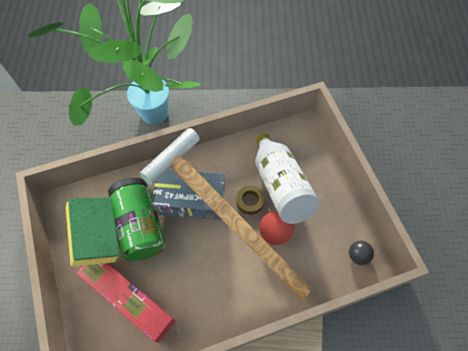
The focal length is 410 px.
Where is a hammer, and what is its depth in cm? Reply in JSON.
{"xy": [220, 207], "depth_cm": 65.9}
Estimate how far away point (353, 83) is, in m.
1.78
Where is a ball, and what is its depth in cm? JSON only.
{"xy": [361, 252], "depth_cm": 69.9}
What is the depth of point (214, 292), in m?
0.71
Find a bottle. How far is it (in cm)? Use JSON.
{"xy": [285, 181], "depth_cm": 68.6}
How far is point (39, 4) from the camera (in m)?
2.00
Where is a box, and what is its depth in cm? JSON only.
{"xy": [128, 300], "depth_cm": 67.0}
